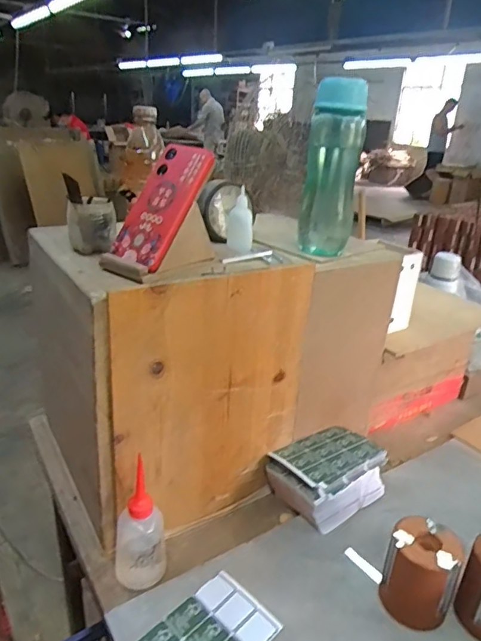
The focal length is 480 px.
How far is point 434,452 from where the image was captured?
2.920 ft

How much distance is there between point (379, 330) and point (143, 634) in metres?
0.522

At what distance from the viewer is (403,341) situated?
2.756 feet

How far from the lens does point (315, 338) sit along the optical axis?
27.77 inches

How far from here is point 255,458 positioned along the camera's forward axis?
719mm

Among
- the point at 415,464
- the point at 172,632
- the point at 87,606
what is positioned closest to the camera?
the point at 172,632

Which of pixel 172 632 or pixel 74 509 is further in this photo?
pixel 74 509

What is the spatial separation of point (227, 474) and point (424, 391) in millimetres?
501

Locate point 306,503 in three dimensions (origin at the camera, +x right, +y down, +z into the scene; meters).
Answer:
(0.092, 0.254, 0.664)

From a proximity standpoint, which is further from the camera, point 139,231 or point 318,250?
point 318,250

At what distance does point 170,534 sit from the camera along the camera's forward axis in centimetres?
67.7

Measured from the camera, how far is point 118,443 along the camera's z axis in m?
0.570

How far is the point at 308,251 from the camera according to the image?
698mm

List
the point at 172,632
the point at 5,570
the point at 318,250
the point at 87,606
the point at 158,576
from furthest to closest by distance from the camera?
the point at 5,570, the point at 87,606, the point at 318,250, the point at 158,576, the point at 172,632

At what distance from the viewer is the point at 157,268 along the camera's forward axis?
0.560 m

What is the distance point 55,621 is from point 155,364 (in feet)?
3.522

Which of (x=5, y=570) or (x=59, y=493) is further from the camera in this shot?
(x=5, y=570)

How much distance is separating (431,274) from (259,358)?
2.392 feet

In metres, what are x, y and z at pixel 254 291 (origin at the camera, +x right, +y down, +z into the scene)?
(0.017, -0.036, 0.595)

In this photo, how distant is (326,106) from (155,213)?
0.910 ft

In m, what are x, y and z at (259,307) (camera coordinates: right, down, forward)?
(0.025, -0.016, 0.607)

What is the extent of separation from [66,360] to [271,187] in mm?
1168

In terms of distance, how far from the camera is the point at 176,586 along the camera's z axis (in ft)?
1.942
